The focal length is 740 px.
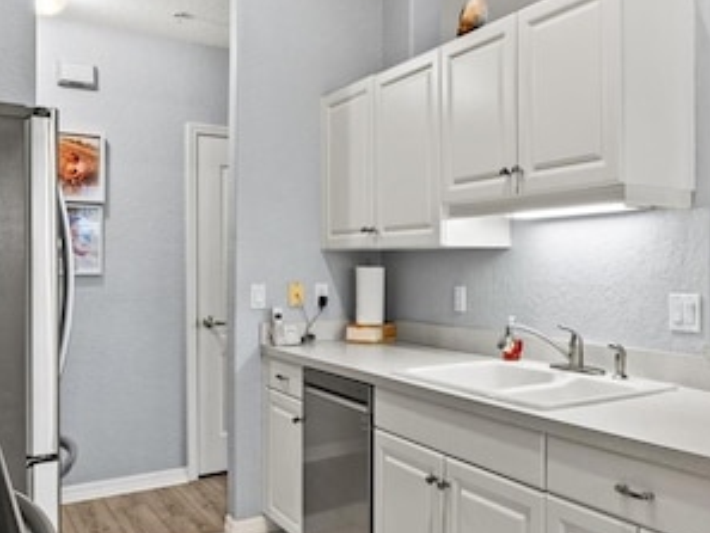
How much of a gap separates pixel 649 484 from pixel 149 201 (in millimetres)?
3658

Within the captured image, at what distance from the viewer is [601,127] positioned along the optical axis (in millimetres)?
2006

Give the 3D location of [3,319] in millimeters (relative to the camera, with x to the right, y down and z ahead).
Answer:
(-956, 150, 2338)

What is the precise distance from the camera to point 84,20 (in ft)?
14.5

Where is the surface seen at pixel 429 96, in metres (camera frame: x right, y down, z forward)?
(0.30, -0.67, 2.91)

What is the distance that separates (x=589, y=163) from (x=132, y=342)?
3.19 m

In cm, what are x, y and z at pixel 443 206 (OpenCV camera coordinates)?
(35, -23, 284)

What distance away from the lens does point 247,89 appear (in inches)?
143

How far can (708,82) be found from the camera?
2.04 meters

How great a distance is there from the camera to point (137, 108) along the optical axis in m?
4.55

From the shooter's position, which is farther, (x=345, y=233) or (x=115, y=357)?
(x=115, y=357)

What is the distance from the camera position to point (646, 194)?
1979 millimetres

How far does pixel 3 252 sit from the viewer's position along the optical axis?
2355mm

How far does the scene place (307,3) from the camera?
3.75 metres

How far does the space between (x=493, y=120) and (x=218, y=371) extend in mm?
2787

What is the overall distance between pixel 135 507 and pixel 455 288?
7.05 feet

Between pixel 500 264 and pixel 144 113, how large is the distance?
253cm

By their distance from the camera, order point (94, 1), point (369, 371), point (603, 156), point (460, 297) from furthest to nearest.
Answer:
point (94, 1)
point (460, 297)
point (369, 371)
point (603, 156)

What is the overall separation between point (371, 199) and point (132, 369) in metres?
1.97

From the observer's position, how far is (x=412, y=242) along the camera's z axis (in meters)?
3.08

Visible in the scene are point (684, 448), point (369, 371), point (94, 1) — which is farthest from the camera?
point (94, 1)

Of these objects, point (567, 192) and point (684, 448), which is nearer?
point (684, 448)

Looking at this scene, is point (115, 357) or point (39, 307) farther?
point (115, 357)
